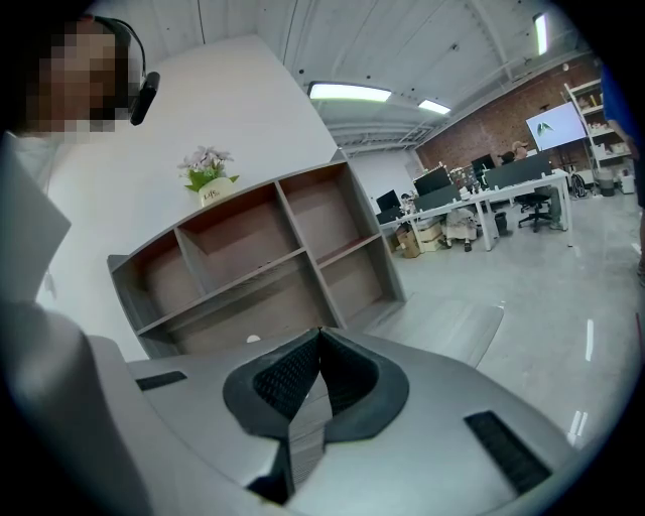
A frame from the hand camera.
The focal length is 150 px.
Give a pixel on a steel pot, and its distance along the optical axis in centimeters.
no steel pot in view
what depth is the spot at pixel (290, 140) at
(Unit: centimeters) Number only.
54.1
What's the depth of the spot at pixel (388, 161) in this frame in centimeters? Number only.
415.2
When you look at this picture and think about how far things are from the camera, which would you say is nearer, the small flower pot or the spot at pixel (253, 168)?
small flower pot
